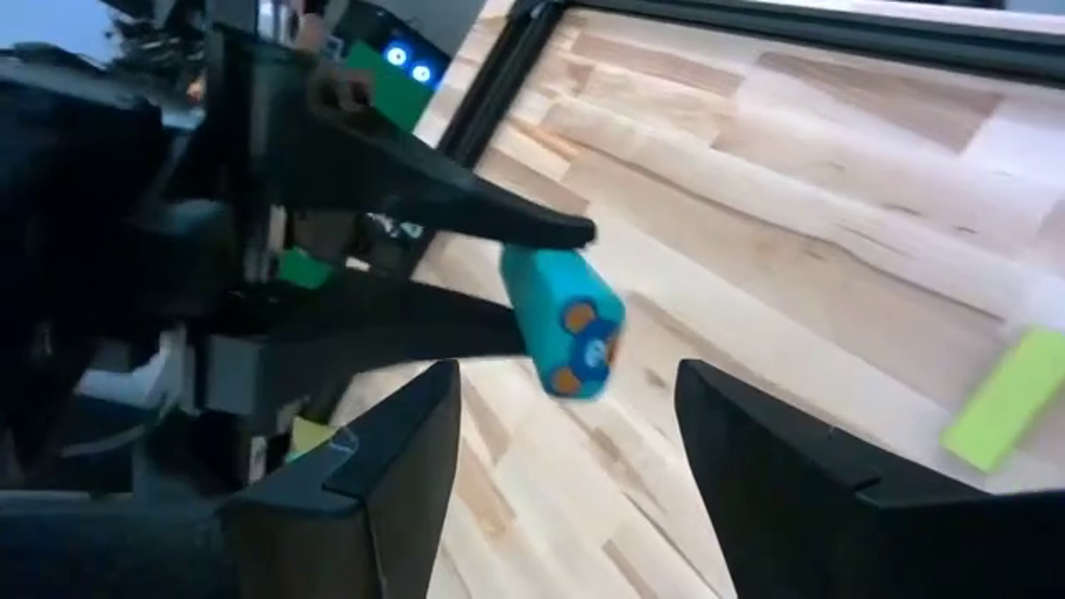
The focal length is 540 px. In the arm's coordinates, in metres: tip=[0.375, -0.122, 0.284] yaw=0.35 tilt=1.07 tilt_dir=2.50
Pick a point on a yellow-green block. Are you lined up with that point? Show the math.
Yellow-green block: at (1019, 390)
Going straight down, the gripper lands at: (597, 392)
Gap right in the image: about 0.057 m
Gap up in the image: about 0.045 m
Image right, in the arm's axes = (cos(yaw), sin(yaw)) = (cos(0.35), sin(0.35)) = (0.939, 0.343)
Image up, in the arm's axes = (-sin(yaw), cos(yaw)) = (-0.343, 0.939)
Move = gap right * image right + gap up * image up = 0.057 * (0.939, 0.343) + 0.045 * (-0.343, 0.939) = (0.038, 0.062) m
Goal = tip + move = (0.375, -0.122) + (0.038, 0.062) = (0.413, -0.060) m
Length of the move = sqrt(0.038^2 + 0.062^2) = 0.073 m
Lined up (within 0.02 m)? 0.073 >= 0.02, so no
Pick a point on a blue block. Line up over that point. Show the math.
Blue block: at (568, 305)
Going straight down, the gripper lands at: (597, 392)
Gap right in the image: about 0.002 m
Gap up in the image: about 0.016 m
Image right, in the arm's axes = (cos(yaw), sin(yaw)) = (cos(0.35), sin(0.35)) = (0.939, 0.343)
Image up, in the arm's axes = (-sin(yaw), cos(yaw)) = (-0.343, 0.939)
Move = gap right * image right + gap up * image up = 0.002 * (0.939, 0.343) + 0.016 * (-0.343, 0.939) = (-0.004, 0.016) m
Goal = tip + move = (0.375, -0.122) + (-0.004, 0.016) = (0.371, -0.106) m
Length of the move = sqrt((-0.004)^2 + 0.016^2) = 0.016 m
Already lined up (within 0.02 m)? 0.016 < 0.02, so yes
